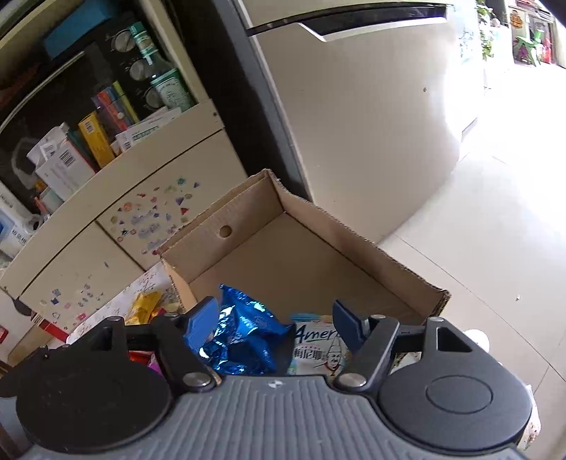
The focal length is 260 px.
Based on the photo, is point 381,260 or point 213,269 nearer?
point 381,260

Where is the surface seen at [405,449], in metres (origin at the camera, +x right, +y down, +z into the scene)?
(0.024, 0.039, 0.033)

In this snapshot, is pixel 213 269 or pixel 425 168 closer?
pixel 213 269

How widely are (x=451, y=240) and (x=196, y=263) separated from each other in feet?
2.099

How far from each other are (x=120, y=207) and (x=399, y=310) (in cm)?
42.8

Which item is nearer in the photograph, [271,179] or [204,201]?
[271,179]

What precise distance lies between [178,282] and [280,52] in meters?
0.333

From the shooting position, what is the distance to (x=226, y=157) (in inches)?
17.23

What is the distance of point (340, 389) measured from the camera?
2.16 inches

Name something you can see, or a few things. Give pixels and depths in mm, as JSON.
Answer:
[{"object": "box", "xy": [212, 226], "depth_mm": 354}, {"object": "blue bag", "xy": [244, 336], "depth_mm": 221}, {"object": "white packet", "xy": [315, 347], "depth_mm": 235}]

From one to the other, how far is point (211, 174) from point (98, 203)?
7.98 inches

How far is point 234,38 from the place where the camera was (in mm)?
326

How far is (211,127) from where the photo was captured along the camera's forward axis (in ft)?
1.287

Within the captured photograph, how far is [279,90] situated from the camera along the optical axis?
12.39 inches

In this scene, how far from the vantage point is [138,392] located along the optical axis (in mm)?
47

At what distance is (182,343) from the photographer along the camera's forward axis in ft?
0.240

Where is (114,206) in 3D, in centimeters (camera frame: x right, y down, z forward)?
(-26.5, -5.7, 37.3)

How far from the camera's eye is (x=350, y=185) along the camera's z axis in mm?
478
